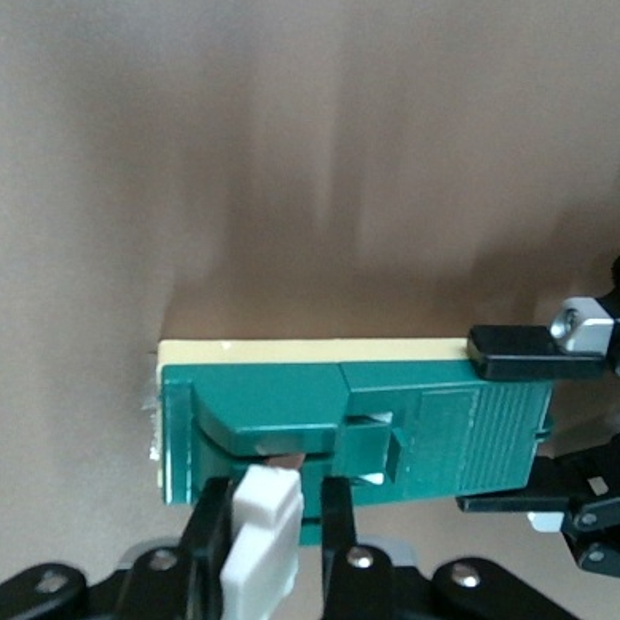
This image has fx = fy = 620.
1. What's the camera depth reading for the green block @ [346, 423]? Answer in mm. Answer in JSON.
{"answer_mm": 175}
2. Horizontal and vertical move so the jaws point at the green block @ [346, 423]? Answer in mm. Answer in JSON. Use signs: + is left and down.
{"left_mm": -19, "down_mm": -22}
